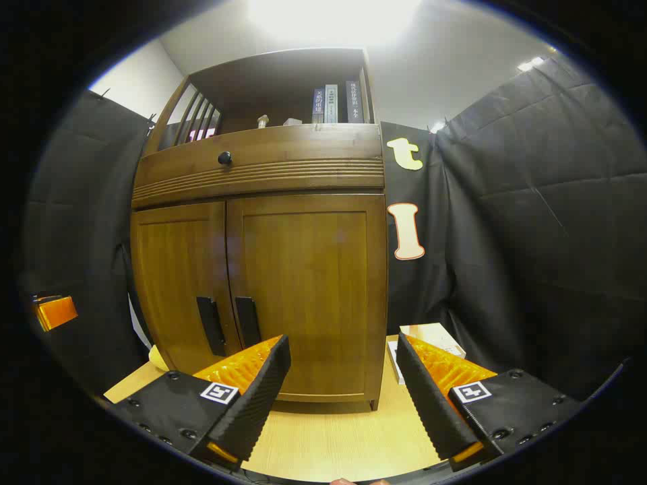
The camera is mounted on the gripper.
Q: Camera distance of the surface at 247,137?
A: about 347 millimeters
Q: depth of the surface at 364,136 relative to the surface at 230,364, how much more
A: about 249 millimeters
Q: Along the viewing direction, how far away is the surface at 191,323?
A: about 358 millimeters
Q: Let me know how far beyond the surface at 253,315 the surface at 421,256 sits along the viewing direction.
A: about 715 millimeters
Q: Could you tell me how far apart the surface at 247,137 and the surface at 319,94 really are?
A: about 316 millimeters
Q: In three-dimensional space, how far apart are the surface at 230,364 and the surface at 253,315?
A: about 261 millimeters
